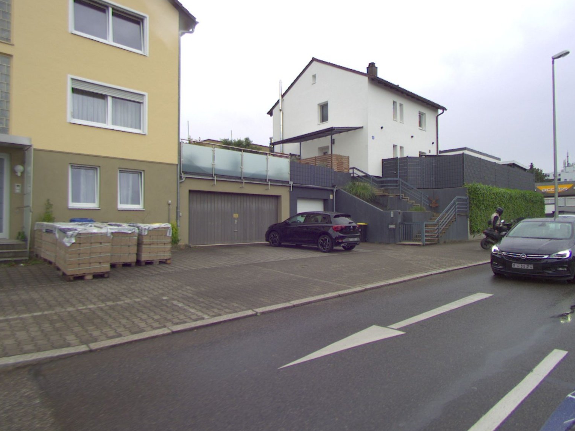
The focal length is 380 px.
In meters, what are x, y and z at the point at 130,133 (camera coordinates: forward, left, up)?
(12.98, 5.49, 2.77)

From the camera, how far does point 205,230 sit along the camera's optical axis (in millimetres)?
15427

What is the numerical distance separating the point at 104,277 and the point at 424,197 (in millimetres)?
18619

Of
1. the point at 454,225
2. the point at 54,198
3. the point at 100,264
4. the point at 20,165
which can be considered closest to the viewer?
the point at 100,264

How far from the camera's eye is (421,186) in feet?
74.1

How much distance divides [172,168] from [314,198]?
8.41m

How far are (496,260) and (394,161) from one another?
14208 millimetres

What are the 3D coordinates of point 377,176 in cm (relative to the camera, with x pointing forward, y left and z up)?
(2327, -553, 234)

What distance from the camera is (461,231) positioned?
19.8 metres

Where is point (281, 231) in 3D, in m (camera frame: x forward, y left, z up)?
(14.95, 0.24, -0.60)

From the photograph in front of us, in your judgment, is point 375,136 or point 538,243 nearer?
point 538,243

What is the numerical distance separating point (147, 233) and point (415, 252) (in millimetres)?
9407

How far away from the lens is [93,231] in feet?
25.1

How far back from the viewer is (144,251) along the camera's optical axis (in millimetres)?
9377

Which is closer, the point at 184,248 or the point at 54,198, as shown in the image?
the point at 54,198

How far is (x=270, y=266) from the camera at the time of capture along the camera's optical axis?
9796 millimetres

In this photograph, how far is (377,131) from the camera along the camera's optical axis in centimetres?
2320

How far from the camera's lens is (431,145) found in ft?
91.6

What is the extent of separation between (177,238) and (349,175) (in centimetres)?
1161

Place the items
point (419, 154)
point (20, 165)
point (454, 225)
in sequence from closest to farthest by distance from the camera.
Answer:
point (20, 165)
point (454, 225)
point (419, 154)

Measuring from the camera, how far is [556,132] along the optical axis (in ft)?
70.7

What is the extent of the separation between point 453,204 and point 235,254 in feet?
47.9

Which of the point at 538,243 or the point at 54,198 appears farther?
the point at 54,198
